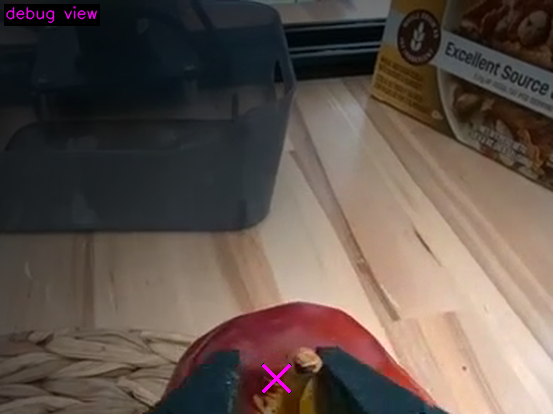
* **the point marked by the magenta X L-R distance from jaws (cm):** 0.2 to the left
